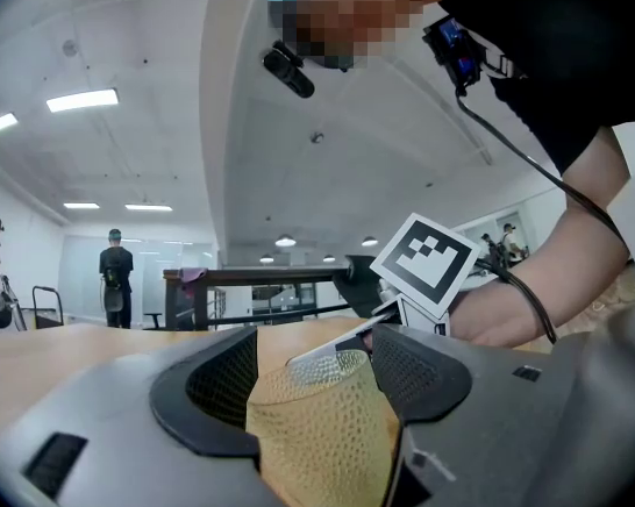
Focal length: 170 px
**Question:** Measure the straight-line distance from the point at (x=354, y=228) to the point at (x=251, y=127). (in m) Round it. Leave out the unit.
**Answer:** 5.5

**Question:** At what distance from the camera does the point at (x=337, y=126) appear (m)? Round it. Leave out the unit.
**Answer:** 2.7

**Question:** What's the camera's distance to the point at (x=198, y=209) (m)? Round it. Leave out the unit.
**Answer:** 4.9

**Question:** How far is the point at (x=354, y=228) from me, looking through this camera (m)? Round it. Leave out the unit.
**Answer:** 7.2

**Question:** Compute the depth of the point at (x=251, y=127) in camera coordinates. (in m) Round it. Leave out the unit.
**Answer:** 2.5

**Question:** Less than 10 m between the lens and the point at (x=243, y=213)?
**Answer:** yes

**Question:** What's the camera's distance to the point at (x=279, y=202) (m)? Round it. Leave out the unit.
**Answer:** 4.9

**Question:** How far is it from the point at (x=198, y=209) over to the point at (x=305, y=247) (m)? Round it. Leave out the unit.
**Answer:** 4.6

